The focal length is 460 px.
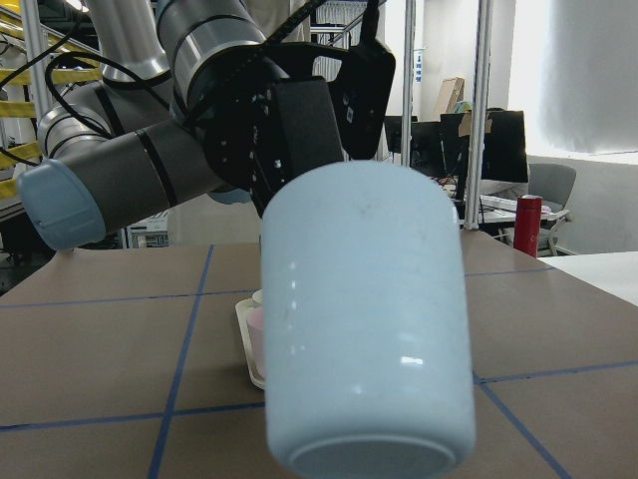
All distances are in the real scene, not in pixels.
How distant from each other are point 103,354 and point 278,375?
658 mm

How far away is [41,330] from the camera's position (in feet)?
2.562

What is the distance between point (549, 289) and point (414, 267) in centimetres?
89.5

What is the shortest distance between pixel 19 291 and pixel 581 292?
1148 millimetres

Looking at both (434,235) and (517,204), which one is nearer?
(434,235)

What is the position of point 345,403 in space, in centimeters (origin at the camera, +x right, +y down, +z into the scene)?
(0.7, 4.3, 12.1)

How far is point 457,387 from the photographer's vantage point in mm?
130

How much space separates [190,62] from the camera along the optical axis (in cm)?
34.3

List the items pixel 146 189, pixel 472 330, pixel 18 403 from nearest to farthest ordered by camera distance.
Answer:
pixel 146 189 < pixel 18 403 < pixel 472 330

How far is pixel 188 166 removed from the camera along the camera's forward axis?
0.398 metres

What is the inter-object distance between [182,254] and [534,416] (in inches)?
36.88

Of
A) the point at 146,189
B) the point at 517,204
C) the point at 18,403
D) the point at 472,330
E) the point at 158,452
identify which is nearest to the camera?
the point at 146,189

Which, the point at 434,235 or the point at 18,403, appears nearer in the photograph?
the point at 434,235

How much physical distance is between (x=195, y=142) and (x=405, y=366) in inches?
12.92

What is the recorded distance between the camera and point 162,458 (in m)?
0.479

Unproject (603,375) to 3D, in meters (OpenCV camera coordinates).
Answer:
(0.380, 0.184, 0.615)

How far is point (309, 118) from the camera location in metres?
0.234

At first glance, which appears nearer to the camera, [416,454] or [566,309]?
[416,454]

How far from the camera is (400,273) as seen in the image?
141mm

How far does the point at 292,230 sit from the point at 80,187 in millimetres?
278

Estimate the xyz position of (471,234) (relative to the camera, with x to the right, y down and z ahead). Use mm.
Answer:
(450, -12, 1377)

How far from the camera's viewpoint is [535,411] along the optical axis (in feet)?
1.786

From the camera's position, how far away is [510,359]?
2.169ft
